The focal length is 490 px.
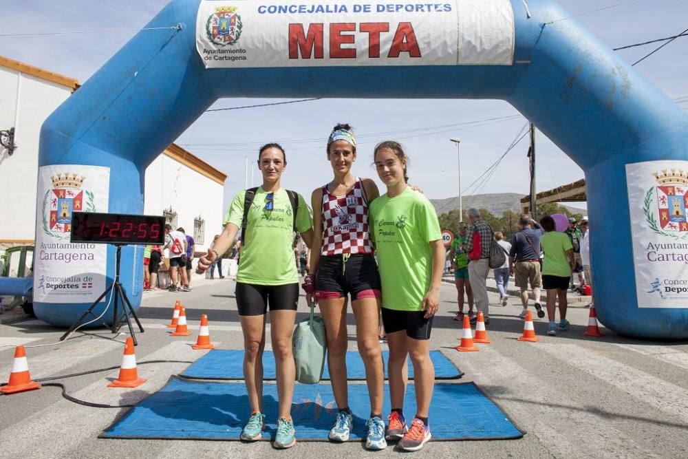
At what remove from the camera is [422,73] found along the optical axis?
25.8ft

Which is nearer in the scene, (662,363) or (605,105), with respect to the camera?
(662,363)

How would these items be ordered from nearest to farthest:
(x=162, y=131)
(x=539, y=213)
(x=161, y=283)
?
(x=162, y=131)
(x=161, y=283)
(x=539, y=213)

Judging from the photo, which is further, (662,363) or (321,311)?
(662,363)

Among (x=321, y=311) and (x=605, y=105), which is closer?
(x=321, y=311)

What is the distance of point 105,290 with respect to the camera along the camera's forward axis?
24.7 feet

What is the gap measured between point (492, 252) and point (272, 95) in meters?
4.71

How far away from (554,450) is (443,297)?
1156 centimetres

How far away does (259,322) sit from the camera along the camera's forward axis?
3381mm

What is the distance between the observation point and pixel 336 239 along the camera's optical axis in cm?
337

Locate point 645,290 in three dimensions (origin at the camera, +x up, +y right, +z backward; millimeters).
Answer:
(-839, 4126, -6754)

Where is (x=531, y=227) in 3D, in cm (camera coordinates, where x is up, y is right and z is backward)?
(4, 360, -947)

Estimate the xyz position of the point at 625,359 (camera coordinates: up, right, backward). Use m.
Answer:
(-1.53, 3.30, -5.79)

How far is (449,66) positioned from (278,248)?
555cm

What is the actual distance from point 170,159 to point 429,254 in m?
20.6

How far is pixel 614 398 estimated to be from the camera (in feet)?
14.0

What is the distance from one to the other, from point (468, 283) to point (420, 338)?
6452 mm

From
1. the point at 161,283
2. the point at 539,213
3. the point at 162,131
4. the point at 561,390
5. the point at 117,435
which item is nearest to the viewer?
the point at 117,435

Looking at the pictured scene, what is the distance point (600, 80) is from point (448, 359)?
4.61 meters

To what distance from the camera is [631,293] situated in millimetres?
6848

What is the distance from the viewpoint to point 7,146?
51.9ft

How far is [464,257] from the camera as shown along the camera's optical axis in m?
9.07

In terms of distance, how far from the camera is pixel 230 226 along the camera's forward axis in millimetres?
3486
